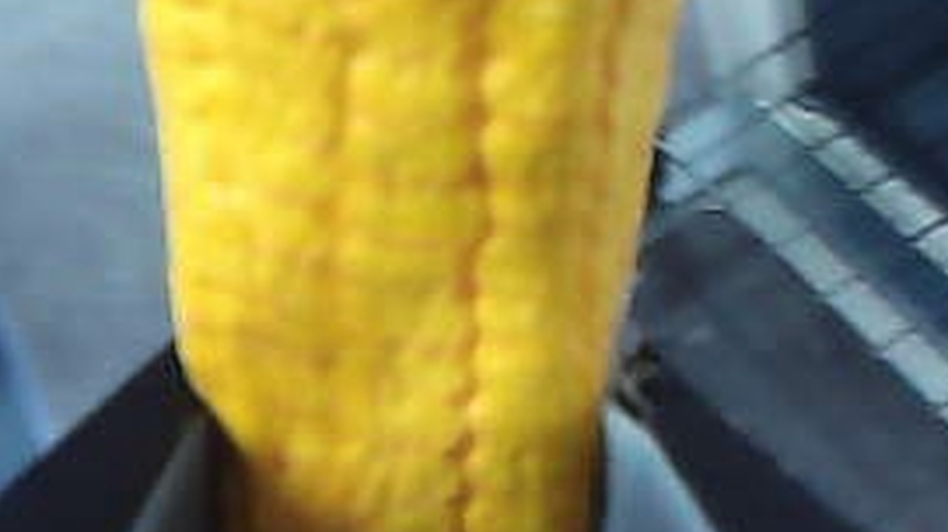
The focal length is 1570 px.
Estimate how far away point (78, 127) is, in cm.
71.3
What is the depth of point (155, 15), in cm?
10.1
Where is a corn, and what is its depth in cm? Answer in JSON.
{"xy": [425, 138], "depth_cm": 9.5}
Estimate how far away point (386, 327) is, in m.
0.10
